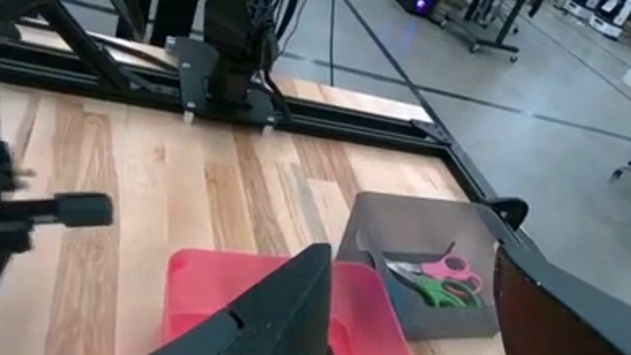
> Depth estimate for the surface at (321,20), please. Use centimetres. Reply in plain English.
The camera is separated from the surface at (321,20) by 412.9cm.
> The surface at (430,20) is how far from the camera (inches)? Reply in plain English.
In camera coordinates, the surface at (430,20) has a depth of 209.8in.
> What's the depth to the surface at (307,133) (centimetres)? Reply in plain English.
The surface at (307,133) sits 78.1cm from the camera.
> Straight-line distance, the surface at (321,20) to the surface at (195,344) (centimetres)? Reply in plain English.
The Euclidean distance from the surface at (321,20) to the surface at (195,344) measures 424.9cm.
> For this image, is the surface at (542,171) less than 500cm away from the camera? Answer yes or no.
Yes.
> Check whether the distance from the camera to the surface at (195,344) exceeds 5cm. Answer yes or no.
Yes.
